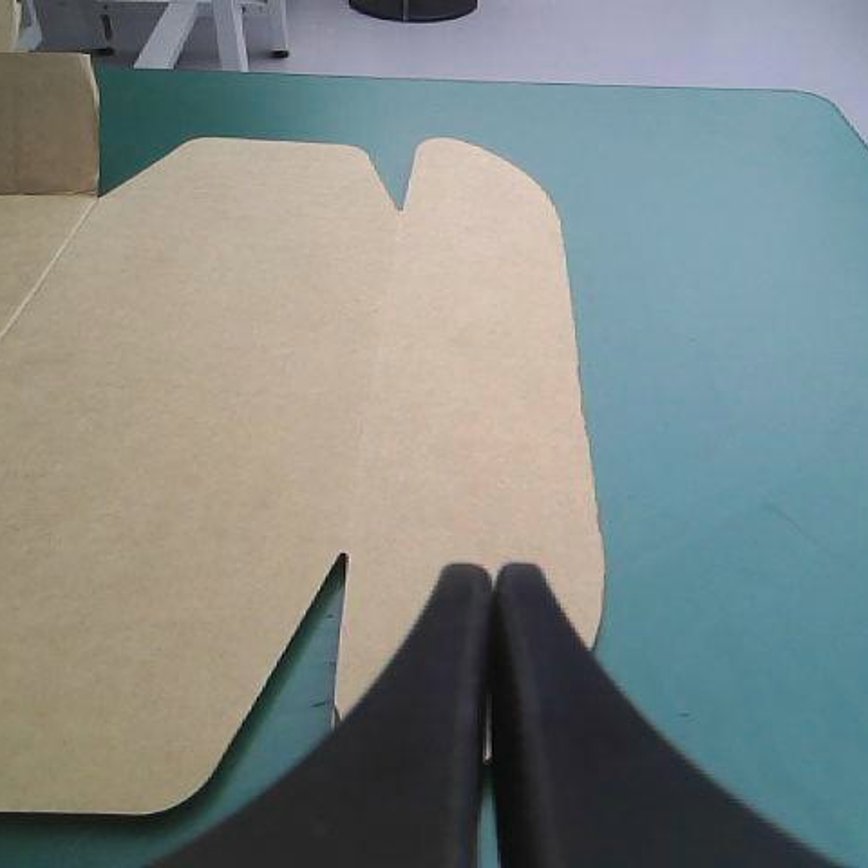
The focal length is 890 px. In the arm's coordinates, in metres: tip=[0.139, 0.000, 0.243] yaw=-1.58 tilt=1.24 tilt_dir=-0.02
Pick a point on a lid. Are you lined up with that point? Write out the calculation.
Lid: at (228, 398)
Spot straight below the gripper: below the image
Gap right in the image: about -0.111 m
Gap up in the image: about 0.239 m
Image right, in the arm's axes = (cos(yaw), sin(yaw)) = (cos(-1.58), sin(-1.58)) = (-0.009, -1.000)
Image up, in the arm's axes = (-sin(yaw), cos(yaw)) = (1.000, -0.009)
Move = gap right * image right + gap up * image up = -0.111 * (-0.009, -1.000) + 0.239 * (1.000, -0.009) = (0.240, 0.109) m
New position = tip + move = (0.139, 0.000) + (0.240, 0.109) = (0.379, 0.109) m
Length of the move = sqrt(0.240^2 + 0.109^2) = 0.264 m
Lined up (within 0.02 m)? 0.264 >= 0.02, so no
